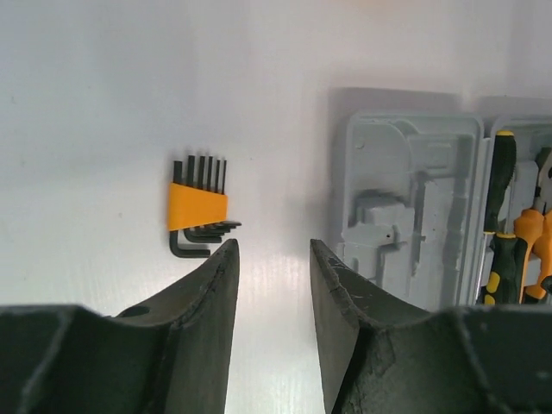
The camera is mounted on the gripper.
**Tell me by how much pixel (485,47) is farther from the camera than pixel (184,72).**
~2.8 inches

**What's the camera depth reading for pixel (13,219)?**
~7.0 inches

**How far is pixel (76,268) beyond pixel (15,103) as seen from the camera?**
~1.0 inches

**How far away from the viewer does pixel (324,39) sit?**
~8.6 inches

**Where along the depth axis is pixel (330,279), counting from the camera?**
~3.9 inches

**Estimate how far pixel (15,103) lies from pixel (76,268) in the physical scene.**
~3.7 inches

